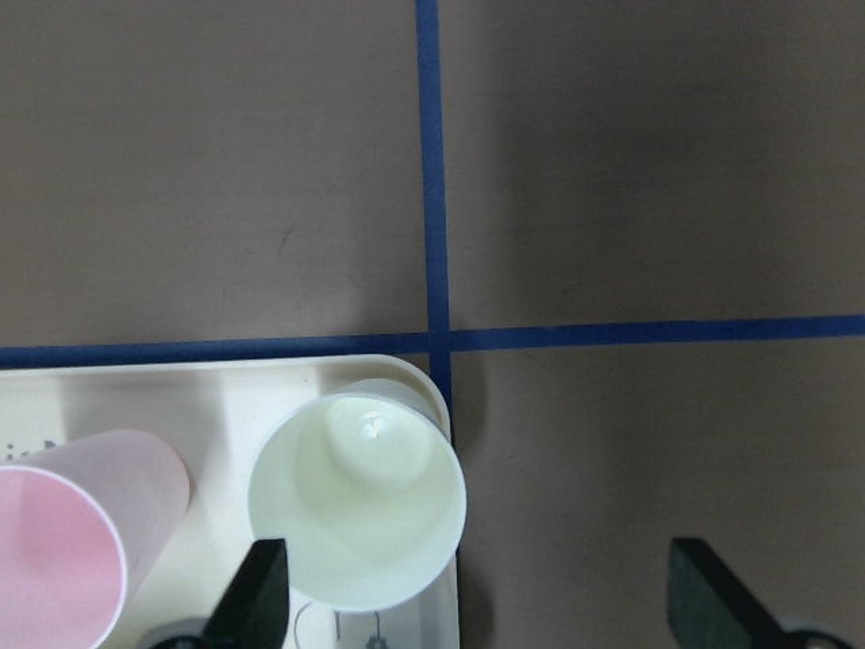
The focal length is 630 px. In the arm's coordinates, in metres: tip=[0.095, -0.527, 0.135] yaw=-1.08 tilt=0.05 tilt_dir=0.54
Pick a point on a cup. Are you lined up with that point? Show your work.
Cup: at (88, 560)
Spot straight below the gripper: (465, 429)
Gap right in the picture ≈ -0.170 m
Gap up in the picture ≈ -0.050 m
Picture right, in the arm's axes = (cos(yaw), sin(yaw)) = (cos(-1.08), sin(-1.08)) = (0.471, -0.882)
Picture up, in the arm's axes = (-sin(yaw), cos(yaw)) = (0.882, 0.471)
Move = gap right · picture right + gap up · picture up = -0.170 · (0.471, -0.882) + (-0.050) · (0.882, 0.471) = (-0.124, 0.126) m
Goal = tip + move = (0.095, -0.527) + (-0.124, 0.126) = (-0.029, -0.401) m
Length of the move = √((-0.124)² + 0.126²) = 0.177 m
Lined up (within 0.02 m)? 0.177 ≥ 0.02, so no
